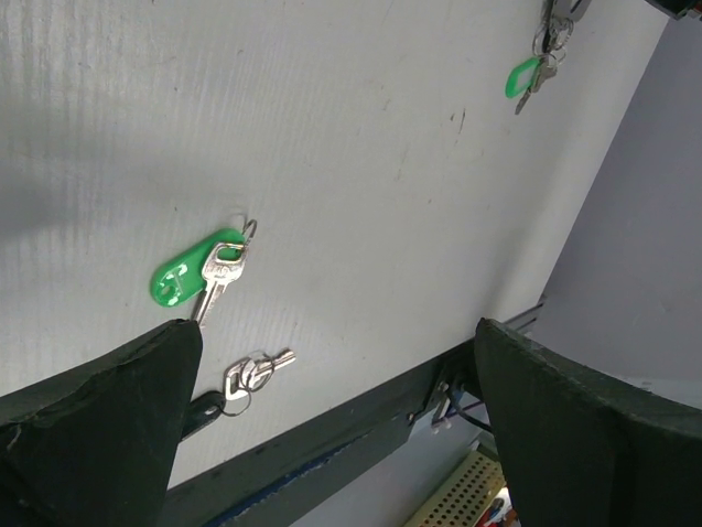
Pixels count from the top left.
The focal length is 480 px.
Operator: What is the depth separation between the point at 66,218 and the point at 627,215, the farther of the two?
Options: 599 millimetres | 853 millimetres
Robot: 599 millimetres
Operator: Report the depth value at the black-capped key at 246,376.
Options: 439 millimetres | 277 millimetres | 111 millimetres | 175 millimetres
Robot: 277 millimetres
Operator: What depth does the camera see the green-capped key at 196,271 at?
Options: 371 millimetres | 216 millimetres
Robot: 216 millimetres
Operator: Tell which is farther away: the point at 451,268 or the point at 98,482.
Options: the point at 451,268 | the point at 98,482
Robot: the point at 451,268
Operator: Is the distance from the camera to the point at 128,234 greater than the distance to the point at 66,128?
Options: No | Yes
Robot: Yes
